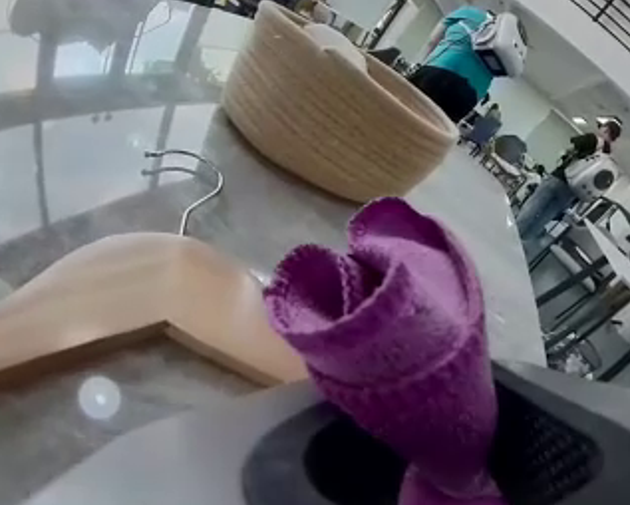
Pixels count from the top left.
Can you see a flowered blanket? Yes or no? no
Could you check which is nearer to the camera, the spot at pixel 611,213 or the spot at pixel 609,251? the spot at pixel 609,251
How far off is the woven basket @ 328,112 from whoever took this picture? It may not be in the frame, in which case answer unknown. approx. 18.8 centimetres
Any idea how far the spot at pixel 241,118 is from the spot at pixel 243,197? approx. 6.8 centimetres
